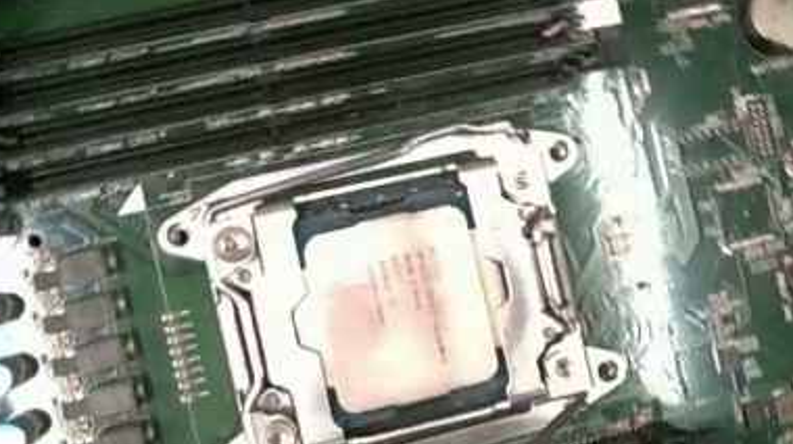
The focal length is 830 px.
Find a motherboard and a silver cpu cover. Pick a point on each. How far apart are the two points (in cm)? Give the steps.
Motherboard: pixel (186, 272), depth ≈ 19.5 cm
Silver cpu cover: pixel (395, 299), depth ≈ 19.3 cm
Offset across the image ≈ 5.0 cm
Depth offset = 19.5 - 19.3 = 0.2 cm
Straight-line distance = √(offset across the image² + depth offset²) = √(5.0² + 0.2²) = 5.0 cm
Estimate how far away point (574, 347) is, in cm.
20.1
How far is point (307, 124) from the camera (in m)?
0.198
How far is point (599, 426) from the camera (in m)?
0.206
